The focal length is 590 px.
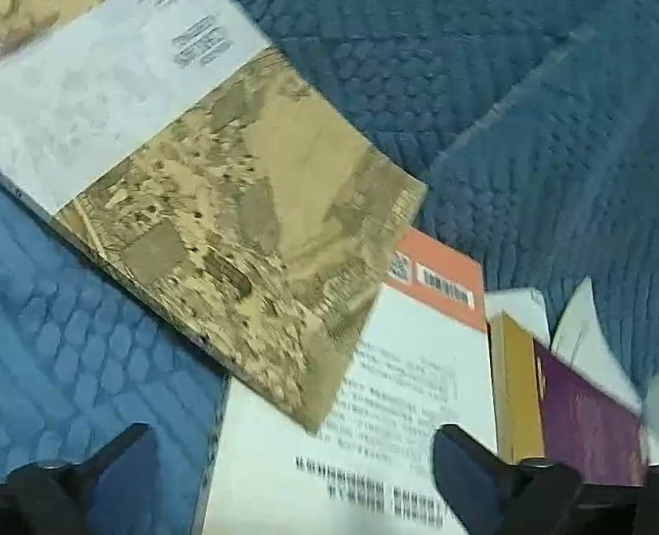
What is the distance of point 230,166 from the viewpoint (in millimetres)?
277

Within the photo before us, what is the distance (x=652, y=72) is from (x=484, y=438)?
22.2 centimetres

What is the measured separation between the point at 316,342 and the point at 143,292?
7.7 cm

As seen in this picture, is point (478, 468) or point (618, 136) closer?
point (478, 468)

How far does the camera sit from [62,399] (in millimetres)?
182

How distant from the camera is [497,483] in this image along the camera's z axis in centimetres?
10.4

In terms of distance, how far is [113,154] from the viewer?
24.0cm

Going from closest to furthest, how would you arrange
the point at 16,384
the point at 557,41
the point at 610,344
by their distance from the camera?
the point at 16,384 → the point at 557,41 → the point at 610,344

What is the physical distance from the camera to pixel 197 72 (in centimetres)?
29.4

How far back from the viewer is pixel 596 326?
18.89 inches

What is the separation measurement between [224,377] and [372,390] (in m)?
0.070

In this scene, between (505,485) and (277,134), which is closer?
(505,485)

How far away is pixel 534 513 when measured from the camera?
0.081 m

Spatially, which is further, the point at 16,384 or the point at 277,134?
the point at 277,134

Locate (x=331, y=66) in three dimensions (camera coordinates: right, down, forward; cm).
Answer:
(0.2, -11.8, 33.7)

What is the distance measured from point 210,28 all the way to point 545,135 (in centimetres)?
19.5

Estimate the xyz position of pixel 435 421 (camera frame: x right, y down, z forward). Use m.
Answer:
(0.051, 0.073, 0.276)

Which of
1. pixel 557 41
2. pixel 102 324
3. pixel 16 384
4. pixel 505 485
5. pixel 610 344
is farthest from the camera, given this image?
pixel 610 344

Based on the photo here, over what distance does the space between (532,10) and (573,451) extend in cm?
27.0

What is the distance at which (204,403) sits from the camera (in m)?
0.219

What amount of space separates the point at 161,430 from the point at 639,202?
0.345m

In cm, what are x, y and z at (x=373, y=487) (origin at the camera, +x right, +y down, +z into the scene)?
(1.9, 9.0, 23.2)

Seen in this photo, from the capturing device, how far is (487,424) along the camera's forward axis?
0.297m
